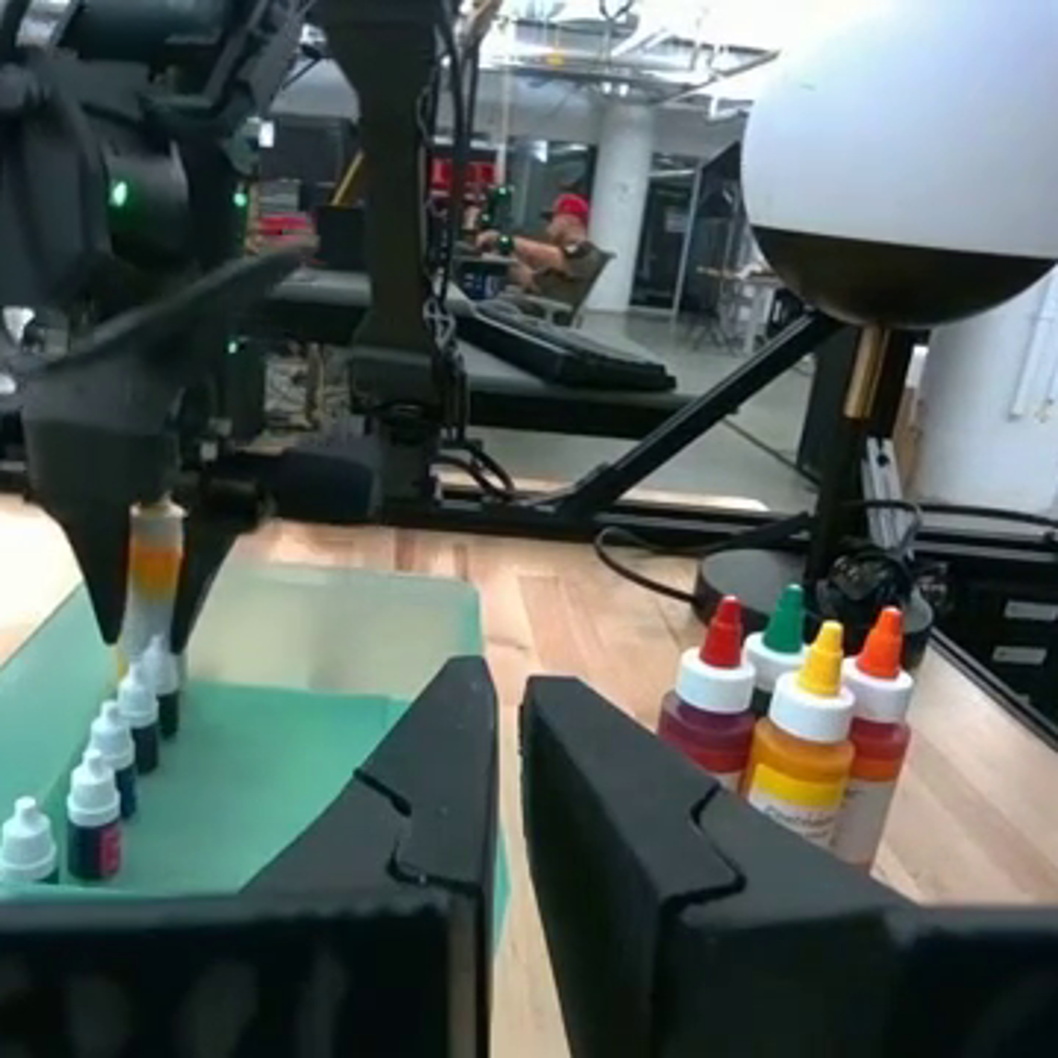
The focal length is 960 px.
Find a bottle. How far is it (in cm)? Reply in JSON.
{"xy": [797, 753], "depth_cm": 35.7}
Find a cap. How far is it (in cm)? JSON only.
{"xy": [27, 850], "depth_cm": 36.6}
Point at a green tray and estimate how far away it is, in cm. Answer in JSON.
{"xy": [321, 645], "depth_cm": 59.0}
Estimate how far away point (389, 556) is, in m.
0.862
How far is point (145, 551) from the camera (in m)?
0.442
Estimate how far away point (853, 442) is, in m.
0.764
